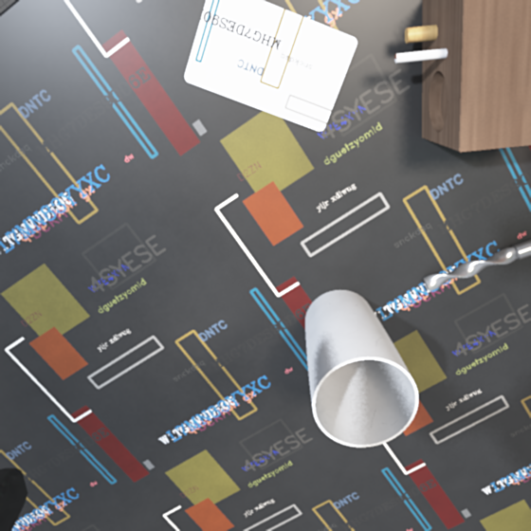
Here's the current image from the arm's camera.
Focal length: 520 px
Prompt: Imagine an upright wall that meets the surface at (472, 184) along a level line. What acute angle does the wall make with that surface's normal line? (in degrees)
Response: 0 degrees

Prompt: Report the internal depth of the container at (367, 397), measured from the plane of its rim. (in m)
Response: 0.090 metres

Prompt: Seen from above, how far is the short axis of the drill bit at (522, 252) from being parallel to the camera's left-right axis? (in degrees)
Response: 70 degrees

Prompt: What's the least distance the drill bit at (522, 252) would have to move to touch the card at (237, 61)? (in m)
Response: 0.116 metres

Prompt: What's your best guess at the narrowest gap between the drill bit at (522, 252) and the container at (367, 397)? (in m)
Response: 0.038 metres

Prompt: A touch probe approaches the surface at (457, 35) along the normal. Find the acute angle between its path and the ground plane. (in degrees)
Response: 0 degrees

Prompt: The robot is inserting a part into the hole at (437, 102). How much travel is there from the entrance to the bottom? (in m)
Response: 0.007 metres

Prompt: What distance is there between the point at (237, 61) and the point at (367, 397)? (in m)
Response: 0.208 metres

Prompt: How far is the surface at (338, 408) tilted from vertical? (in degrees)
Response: 2 degrees

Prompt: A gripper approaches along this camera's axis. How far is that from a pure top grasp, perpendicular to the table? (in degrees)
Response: 20 degrees

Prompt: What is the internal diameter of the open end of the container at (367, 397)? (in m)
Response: 0.051 metres

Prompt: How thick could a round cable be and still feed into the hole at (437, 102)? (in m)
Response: 0.031 metres

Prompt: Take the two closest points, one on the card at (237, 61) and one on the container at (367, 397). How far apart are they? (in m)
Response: 0.103 metres

